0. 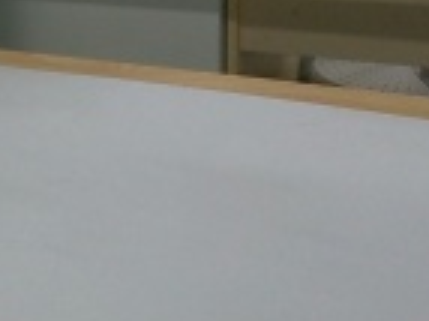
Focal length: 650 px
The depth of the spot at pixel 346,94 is 52.8 cm.
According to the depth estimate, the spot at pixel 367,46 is 150.1 cm from the camera.
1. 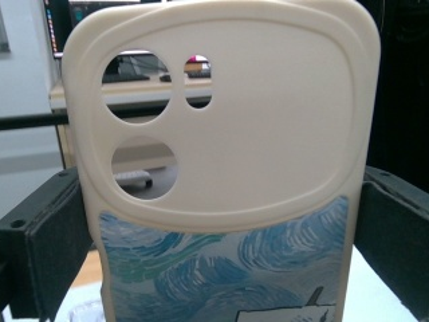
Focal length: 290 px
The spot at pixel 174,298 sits 8.4 cm from the camera.
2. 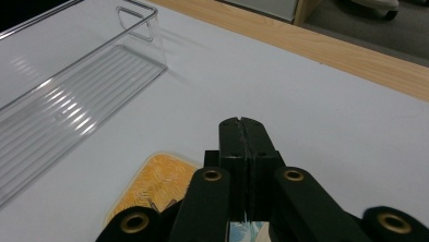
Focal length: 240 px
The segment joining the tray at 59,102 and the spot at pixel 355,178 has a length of 30.6 cm.
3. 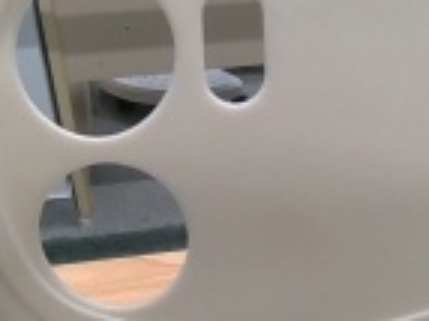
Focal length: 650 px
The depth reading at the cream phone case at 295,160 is 7.3 cm.
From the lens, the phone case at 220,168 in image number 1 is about 7.6 cm away.
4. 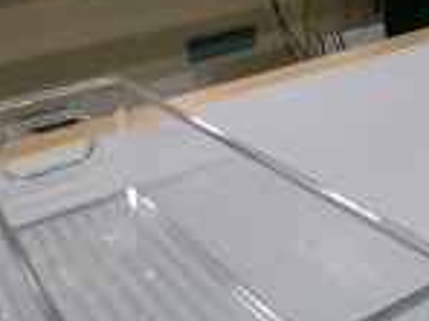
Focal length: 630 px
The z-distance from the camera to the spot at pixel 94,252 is 32.6 cm.
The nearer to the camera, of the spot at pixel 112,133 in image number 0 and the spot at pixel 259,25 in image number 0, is the spot at pixel 112,133 in image number 0.
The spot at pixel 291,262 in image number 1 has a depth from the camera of 8.3 cm.
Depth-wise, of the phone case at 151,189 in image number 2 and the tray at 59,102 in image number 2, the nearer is the phone case.
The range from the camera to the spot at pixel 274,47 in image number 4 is 182.6 cm.
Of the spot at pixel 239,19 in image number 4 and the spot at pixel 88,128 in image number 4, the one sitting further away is the spot at pixel 239,19 in image number 4.
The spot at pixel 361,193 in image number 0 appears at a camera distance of 33.9 cm.
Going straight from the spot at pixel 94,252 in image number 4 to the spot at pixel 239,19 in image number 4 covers 147.7 cm.
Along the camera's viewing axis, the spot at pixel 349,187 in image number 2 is 19.5 cm out.
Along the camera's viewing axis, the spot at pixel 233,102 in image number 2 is 25.8 cm out.
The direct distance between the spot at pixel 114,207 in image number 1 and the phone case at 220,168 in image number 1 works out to 3.0 cm.
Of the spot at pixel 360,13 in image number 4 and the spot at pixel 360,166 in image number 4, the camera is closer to the spot at pixel 360,166 in image number 4.
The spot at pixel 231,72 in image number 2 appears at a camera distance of 28.6 cm.
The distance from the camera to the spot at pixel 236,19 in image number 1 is 6.7 cm.
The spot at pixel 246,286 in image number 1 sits 8.3 cm from the camera.
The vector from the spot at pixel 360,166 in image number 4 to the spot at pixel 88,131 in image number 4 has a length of 16.7 cm.
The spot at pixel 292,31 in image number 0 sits 154.2 cm from the camera.
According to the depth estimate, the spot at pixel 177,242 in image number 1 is 7.9 cm from the camera.
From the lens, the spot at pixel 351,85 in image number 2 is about 26.5 cm away.
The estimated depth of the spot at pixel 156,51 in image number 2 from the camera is 28.2 cm.
